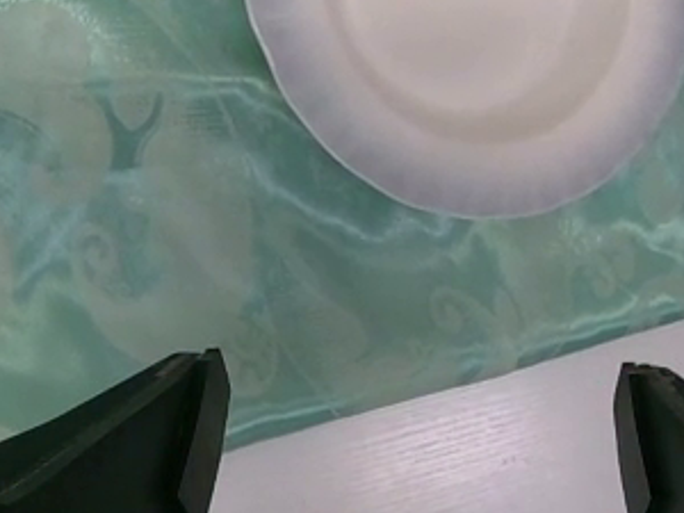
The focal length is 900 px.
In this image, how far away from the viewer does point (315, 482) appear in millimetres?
400

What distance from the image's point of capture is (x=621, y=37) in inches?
15.61

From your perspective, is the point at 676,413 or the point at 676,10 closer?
the point at 676,413

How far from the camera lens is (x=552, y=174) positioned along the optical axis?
0.380 m

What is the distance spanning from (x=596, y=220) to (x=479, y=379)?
0.099 metres

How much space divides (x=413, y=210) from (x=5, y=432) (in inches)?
7.24

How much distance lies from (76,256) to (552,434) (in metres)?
0.241

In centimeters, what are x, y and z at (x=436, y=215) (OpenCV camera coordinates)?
(4.3, -1.8, 40.0)

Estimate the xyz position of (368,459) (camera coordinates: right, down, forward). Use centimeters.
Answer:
(1.3, 9.2, 40.8)

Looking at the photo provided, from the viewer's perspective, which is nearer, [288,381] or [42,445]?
[42,445]

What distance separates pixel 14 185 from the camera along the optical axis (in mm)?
340

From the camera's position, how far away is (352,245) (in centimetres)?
38.7

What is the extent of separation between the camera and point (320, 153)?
37.6 centimetres

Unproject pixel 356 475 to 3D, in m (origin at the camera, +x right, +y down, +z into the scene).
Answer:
(0.007, 0.099, 0.407)

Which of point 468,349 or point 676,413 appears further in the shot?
point 468,349

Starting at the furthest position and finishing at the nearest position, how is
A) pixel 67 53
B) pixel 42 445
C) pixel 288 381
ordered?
1. pixel 288 381
2. pixel 67 53
3. pixel 42 445

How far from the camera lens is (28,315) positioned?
0.347 metres

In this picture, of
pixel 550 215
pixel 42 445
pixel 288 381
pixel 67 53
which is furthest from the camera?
pixel 550 215

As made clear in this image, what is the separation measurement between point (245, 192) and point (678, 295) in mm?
230

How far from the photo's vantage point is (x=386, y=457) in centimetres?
41.1

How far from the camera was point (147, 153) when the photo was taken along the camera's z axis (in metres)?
0.353

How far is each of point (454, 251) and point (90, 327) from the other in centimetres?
15.8

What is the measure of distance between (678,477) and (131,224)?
0.274 meters
